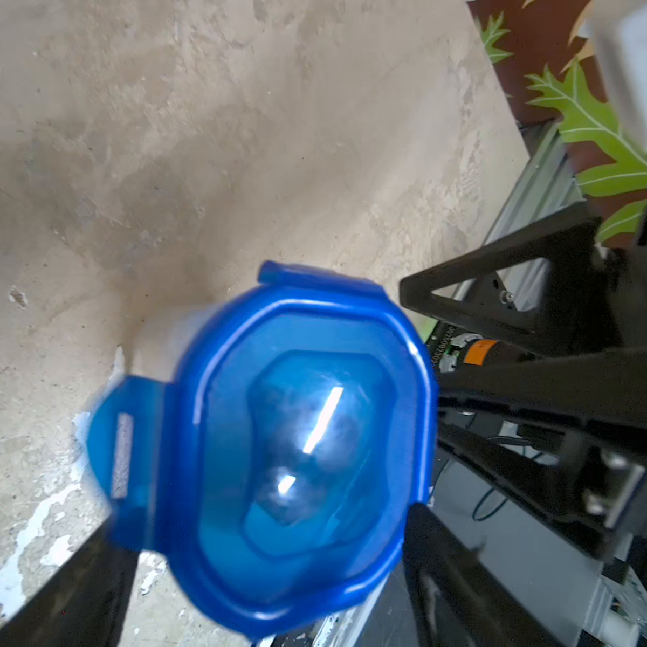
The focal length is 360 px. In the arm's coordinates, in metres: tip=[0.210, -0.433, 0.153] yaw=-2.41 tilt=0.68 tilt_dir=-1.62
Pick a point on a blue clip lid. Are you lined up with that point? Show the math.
Blue clip lid: pixel (296, 448)
Where the gripper would land if lowered vertically: (272, 525)
Error right in the picture ≈ 0.002 m
Error up in the picture ≈ 0.021 m
Picture right, in the arm's axes = (cos(yaw), sin(yaw)) = (cos(-2.41), sin(-2.41)) = (-0.744, -0.668)
Picture up, in the arm's axes = (-sin(yaw), cos(yaw)) = (0.668, -0.744)
Move = error right × picture right + error up × picture up = 0.002 × (-0.744, -0.668) + 0.021 × (0.668, -0.744) = (0.013, -0.017) m
New position = tip + move = (0.210, -0.433) + (0.013, -0.017) = (0.223, -0.450) m
Distance to move = √(0.013² + (-0.017)²) = 0.021 m
Lined up (within 0.02 m)? 0.021 ≥ 0.02, so no
